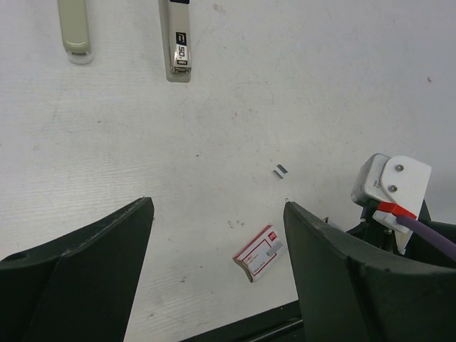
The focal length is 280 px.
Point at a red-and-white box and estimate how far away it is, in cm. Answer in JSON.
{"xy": [263, 249], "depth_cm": 36.0}
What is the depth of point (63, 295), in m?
0.07
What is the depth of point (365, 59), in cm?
51.1
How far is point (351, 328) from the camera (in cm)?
7.0
